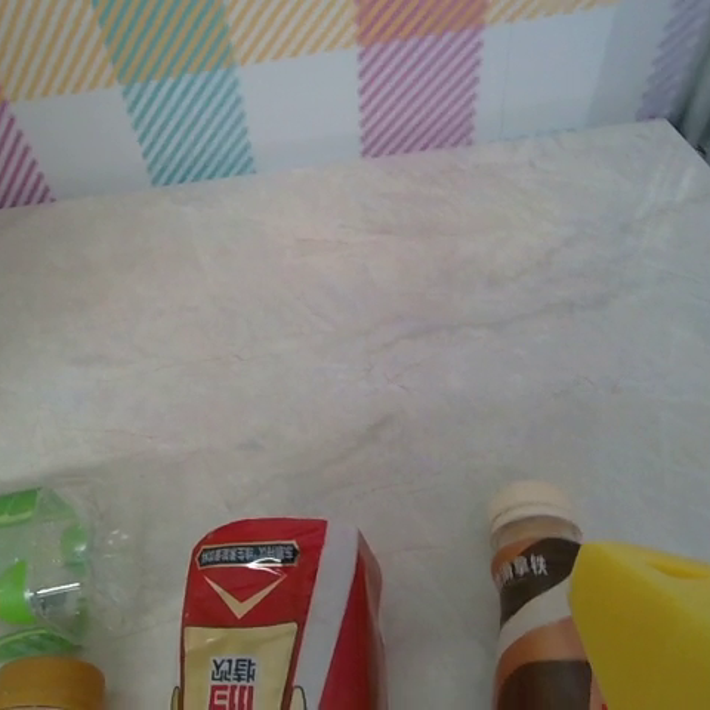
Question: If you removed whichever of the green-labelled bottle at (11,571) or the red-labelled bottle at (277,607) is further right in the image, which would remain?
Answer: the green-labelled bottle

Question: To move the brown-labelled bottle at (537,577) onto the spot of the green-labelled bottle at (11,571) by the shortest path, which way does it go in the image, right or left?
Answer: left

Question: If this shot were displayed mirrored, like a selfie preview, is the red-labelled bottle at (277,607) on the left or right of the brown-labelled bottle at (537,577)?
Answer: right

